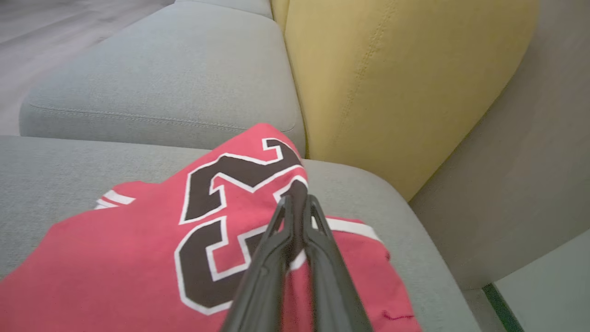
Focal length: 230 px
**Could you figure out which of the printed number seen at (240, 171) and the yellow backrest seen at (392, 69) is farther away?**
yellow backrest

**Estimate the distance that separates the yellow backrest seen at (392, 69) and the folded jersey seen at (92, 276). Answer in cm. Digits only.**
41.6

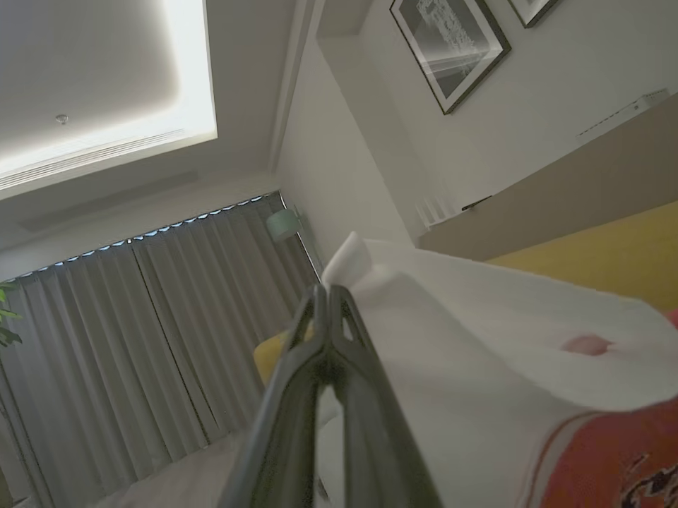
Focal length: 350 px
**Could you figure out which of pixel (166, 472) and pixel (273, 285) is farther away?**
pixel (273, 285)

**Estimate the distance that separates pixel (453, 135) and pixel (108, 452). Answer in cm. Digits only.**
347.8

